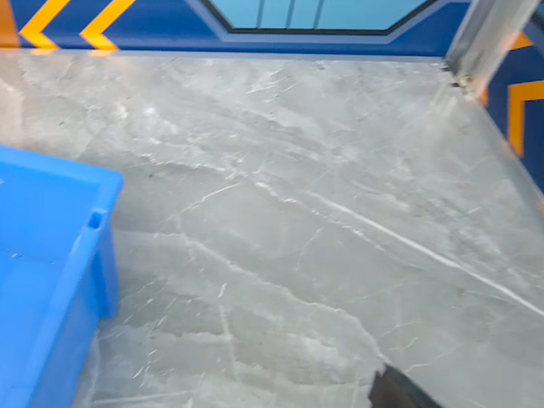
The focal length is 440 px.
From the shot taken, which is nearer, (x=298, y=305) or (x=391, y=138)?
(x=298, y=305)

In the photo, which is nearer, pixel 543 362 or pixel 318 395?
pixel 318 395

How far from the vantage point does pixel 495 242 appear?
43.3 cm

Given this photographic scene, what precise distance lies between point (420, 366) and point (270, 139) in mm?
220

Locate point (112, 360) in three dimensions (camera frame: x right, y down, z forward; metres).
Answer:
(-0.113, 0.103, 0.304)

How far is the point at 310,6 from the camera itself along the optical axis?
0.545 meters

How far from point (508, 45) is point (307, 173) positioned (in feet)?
1.016

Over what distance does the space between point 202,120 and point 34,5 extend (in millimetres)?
265

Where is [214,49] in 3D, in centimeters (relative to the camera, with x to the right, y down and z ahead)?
(-7.6, -19.3, 56.5)

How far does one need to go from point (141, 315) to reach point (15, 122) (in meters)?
0.249

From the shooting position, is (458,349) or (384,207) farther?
(384,207)

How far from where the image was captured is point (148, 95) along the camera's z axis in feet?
1.548

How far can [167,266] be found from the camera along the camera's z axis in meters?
0.355

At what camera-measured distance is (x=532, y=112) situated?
0.557m

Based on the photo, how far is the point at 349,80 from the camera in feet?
1.775

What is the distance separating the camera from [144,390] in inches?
11.79

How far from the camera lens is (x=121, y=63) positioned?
0.498 m

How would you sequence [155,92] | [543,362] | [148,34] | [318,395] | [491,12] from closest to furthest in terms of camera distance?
[318,395]
[543,362]
[155,92]
[148,34]
[491,12]

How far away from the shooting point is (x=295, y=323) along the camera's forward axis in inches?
13.88

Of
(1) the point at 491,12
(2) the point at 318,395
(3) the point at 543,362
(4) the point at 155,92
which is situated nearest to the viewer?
(2) the point at 318,395

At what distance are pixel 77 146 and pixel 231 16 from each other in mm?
257

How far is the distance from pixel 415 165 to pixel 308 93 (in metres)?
0.132

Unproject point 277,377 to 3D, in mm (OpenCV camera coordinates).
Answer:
(-1, 108, 327)
